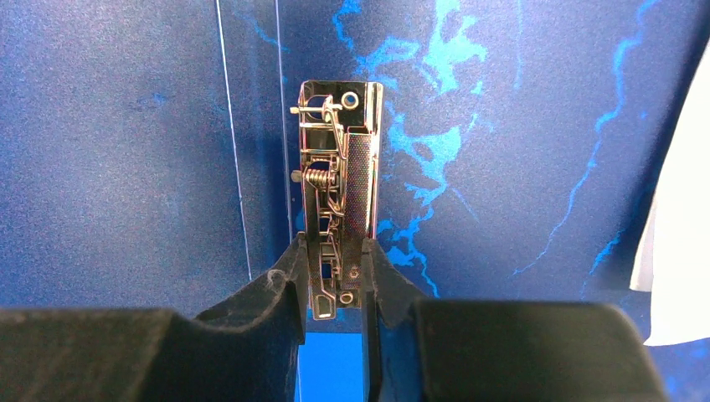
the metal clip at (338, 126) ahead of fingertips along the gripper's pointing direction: 1.6 cm
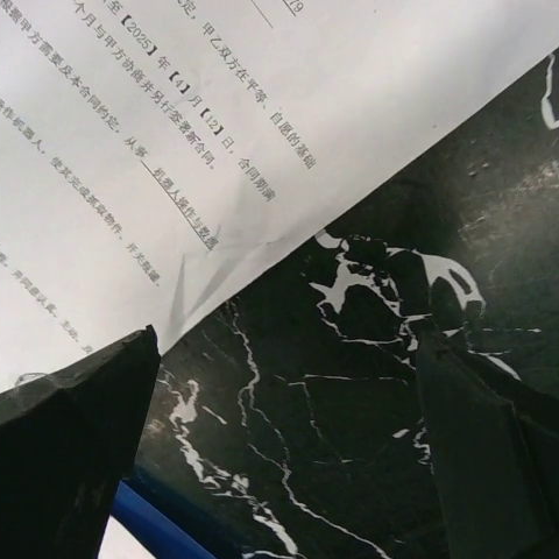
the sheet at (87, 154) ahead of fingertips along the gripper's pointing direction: 6.4 cm
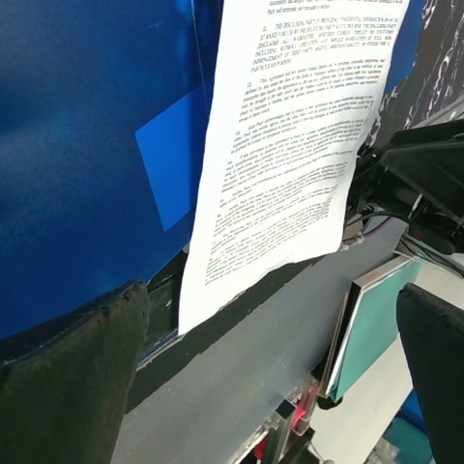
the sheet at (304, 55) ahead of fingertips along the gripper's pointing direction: 17.7 cm
